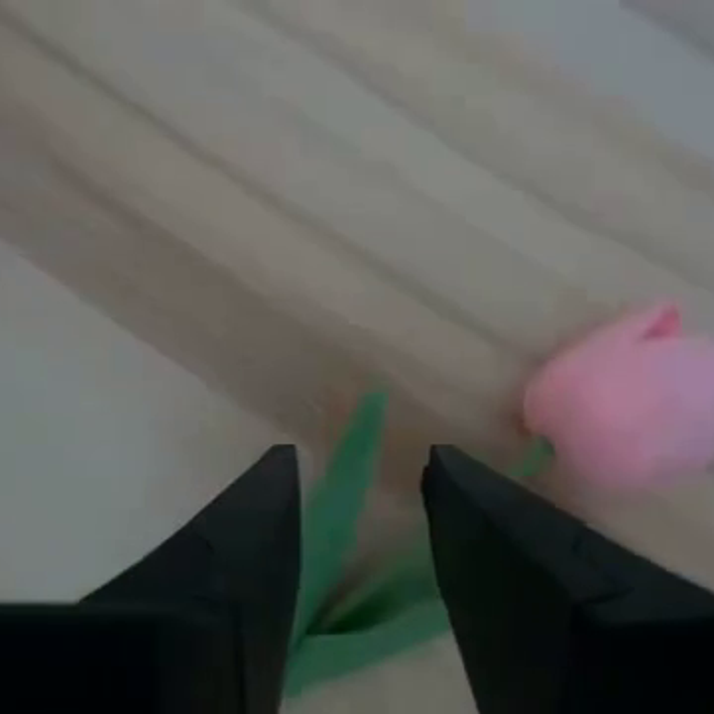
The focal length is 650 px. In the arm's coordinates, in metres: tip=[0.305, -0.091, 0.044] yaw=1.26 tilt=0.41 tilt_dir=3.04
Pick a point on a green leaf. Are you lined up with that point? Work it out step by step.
Green leaf: pixel (342, 467)
Going straight down, the gripper lands at: (369, 442)
Offset right in the picture ≈ -0.006 m
Offset up in the picture ≈ -0.006 m
Picture right, in the arm's axes = (cos(yaw), sin(yaw)) = (cos(1.26), sin(1.26)) = (0.306, 0.952)
Picture up, in the arm's axes = (-sin(yaw), cos(yaw)) = (-0.952, 0.306)
Move = offset right × picture right + offset up × picture up = -0.006 × (0.306, 0.952) + (-0.006) × (-0.952, 0.306) = (0.004, -0.008) m
Goal = tip + move = (0.305, -0.091) + (0.004, -0.008) = (0.309, -0.099) m
Distance to move = √(0.004² + (-0.008)²) = 0.009 m
Lined up (within 0.02 m)? 0.009 < 0.02, so yes
